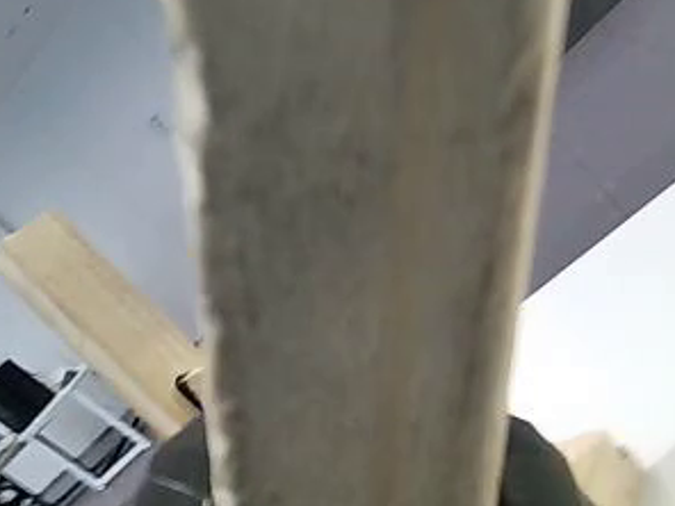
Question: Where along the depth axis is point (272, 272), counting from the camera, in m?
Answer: 0.054

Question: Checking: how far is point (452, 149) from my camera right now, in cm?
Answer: 5.4

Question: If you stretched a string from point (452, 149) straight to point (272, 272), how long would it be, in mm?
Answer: 17

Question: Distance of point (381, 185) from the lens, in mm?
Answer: 54

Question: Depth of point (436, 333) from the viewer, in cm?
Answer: 5.5

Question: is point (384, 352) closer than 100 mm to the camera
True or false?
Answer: true

